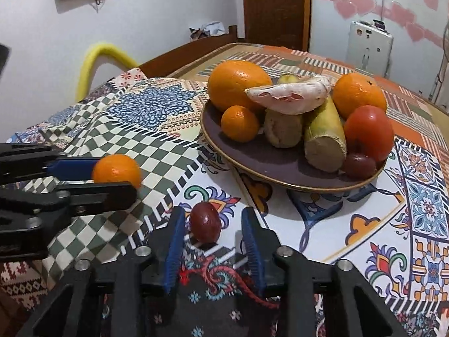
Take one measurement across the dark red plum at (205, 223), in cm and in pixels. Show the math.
True size ≈ 2.7 cm
Edges: (205, 202), (205, 243)
Apparent size = 243 − 202 = 41 px
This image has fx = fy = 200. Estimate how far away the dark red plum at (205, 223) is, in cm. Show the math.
Distance from the camera = focal length × true size / apparent size = 200 × 2.7 / 41 = 13.2 cm
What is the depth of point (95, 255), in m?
0.122
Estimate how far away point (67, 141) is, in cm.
24.3
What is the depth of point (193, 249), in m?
0.125
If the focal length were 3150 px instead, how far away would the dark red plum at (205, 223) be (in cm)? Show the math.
Distance from the camera = focal length × true size / apparent size = 3150 × 2.7 / 41 = 207.4 cm
